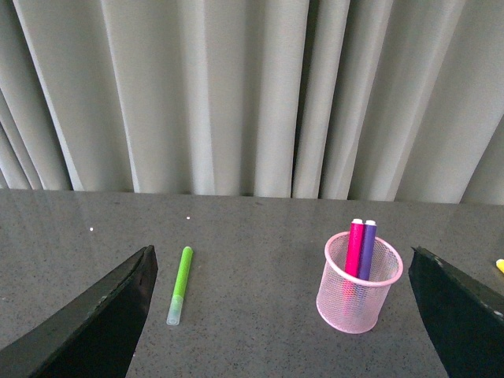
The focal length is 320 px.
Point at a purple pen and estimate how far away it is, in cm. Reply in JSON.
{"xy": [370, 226], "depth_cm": 36.4}
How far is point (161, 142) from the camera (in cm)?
62.0
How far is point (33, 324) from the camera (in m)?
0.385
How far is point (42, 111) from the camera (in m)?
0.566
